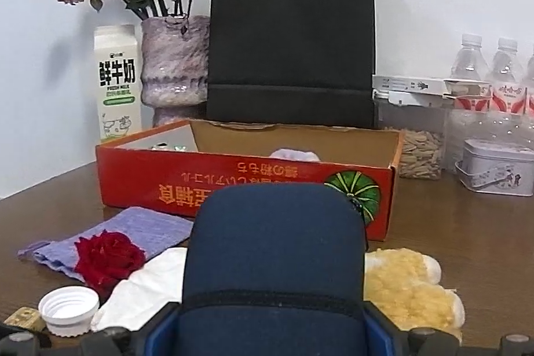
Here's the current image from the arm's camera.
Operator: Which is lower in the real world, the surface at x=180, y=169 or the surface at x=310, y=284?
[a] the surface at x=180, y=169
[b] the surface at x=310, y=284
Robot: a
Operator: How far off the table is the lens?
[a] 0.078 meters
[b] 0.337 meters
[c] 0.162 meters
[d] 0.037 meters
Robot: c
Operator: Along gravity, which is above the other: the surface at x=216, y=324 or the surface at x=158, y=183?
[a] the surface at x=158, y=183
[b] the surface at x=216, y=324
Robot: b
